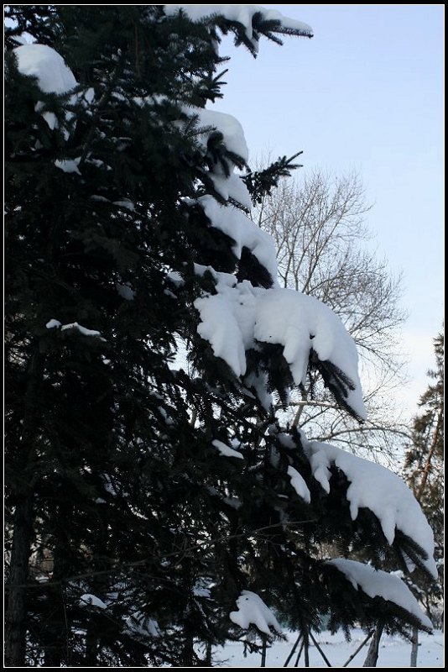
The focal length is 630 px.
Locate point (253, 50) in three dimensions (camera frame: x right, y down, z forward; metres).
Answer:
(0.21, -2.01, 4.48)

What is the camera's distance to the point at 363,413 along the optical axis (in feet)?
12.1

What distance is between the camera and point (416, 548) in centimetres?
378

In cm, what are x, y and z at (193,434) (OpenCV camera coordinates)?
(-22, 70, 451)

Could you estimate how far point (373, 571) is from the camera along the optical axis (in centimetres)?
431

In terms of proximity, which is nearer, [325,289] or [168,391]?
[168,391]

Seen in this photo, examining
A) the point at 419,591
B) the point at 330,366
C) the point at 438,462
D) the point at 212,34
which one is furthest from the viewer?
the point at 438,462

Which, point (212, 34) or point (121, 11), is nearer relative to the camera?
point (121, 11)

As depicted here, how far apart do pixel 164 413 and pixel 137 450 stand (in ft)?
2.60

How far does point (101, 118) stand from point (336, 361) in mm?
2457

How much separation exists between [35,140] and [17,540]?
8.89 ft

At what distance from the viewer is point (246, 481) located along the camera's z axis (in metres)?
3.95

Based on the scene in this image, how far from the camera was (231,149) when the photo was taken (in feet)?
14.8

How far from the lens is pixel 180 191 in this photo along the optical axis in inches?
188

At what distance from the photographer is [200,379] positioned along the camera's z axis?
4.73m

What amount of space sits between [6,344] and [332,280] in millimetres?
13749

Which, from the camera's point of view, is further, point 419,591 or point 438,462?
point 438,462

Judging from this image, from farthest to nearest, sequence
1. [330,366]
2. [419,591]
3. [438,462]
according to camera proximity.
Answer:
[438,462] > [419,591] > [330,366]

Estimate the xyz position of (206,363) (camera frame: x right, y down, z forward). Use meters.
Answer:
(-0.10, 0.16, 3.84)

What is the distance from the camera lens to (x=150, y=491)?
4809 millimetres

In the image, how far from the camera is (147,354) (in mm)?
4508

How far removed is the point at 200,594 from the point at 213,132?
348 cm

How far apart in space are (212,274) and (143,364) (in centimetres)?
86
